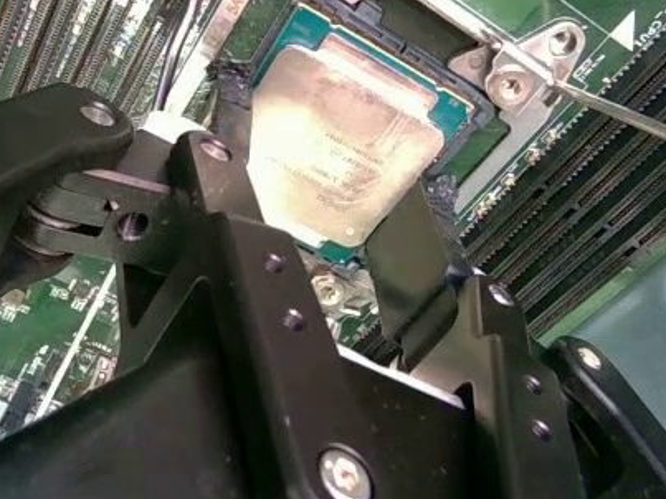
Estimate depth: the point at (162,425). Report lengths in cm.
6.5 cm
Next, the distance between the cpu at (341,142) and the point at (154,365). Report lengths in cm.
8.5 cm
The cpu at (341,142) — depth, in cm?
14.5 cm
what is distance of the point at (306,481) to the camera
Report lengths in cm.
6.0 cm
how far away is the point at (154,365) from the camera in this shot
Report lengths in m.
0.072 m
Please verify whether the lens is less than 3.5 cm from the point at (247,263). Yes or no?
no
